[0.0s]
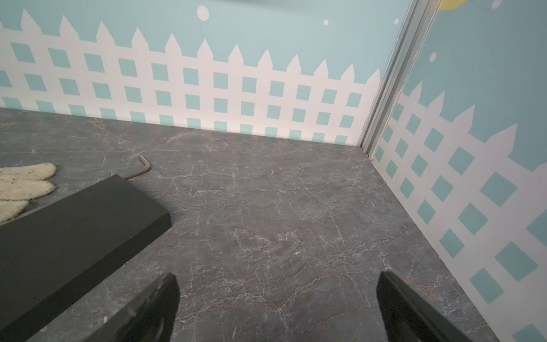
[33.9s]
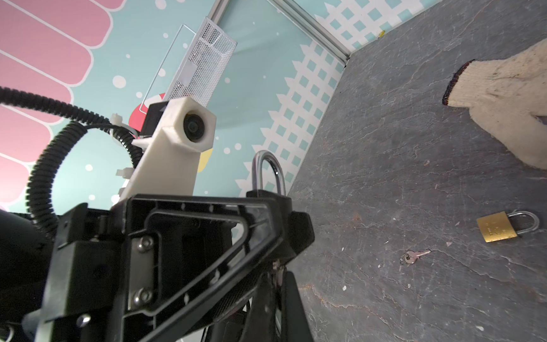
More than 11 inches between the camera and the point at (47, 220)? no
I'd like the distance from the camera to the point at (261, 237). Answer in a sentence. The camera sees the point at (261, 237) at a depth of 3.3 inches.
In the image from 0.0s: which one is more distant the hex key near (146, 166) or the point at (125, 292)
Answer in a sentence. Of the hex key near (146, 166) and the point at (125, 292), the camera is farther from the hex key near (146, 166).
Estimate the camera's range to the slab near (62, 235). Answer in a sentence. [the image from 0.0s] Along the camera's viewing axis, the slab near (62, 235) is 7.9 inches out.
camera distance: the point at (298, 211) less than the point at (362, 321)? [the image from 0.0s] no
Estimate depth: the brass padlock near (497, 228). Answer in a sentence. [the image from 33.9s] The distance from the camera to the brass padlock near (497, 228) is 8.1 inches.
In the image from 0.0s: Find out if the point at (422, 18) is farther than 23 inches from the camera no
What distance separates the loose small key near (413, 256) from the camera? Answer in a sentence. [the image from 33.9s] From the lens, the loose small key near (413, 256) is about 10.7 inches away.
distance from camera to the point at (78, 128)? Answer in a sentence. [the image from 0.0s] The camera is separated from the point at (78, 128) by 15.4 inches.
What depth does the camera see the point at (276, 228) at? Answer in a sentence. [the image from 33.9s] The camera sees the point at (276, 228) at a depth of 3.2 inches.
